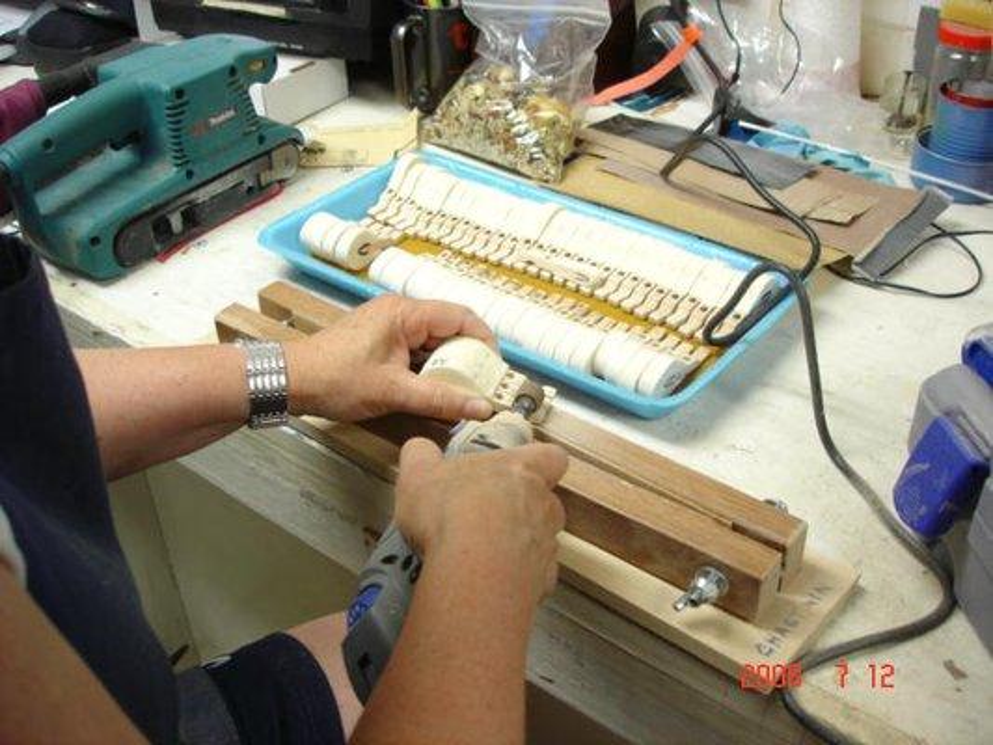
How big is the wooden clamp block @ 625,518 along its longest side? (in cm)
44.5 cm.
